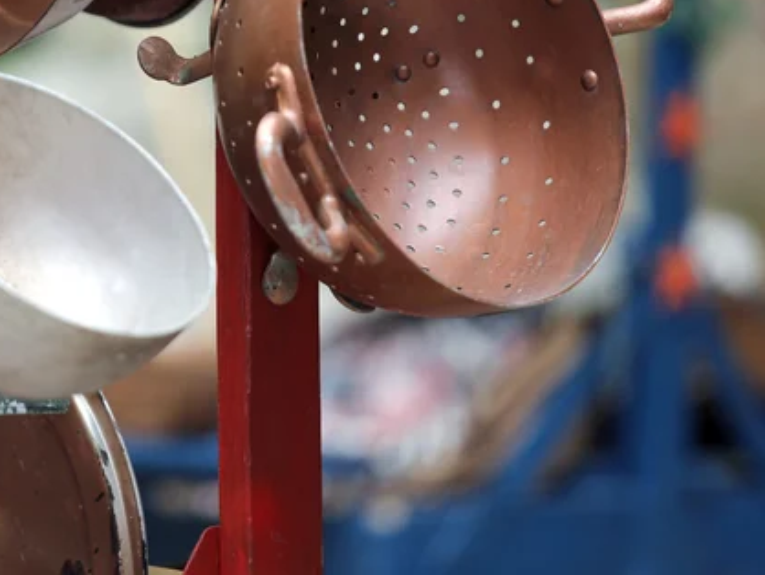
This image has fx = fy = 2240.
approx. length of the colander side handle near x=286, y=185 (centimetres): 10
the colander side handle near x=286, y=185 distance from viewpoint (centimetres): 104
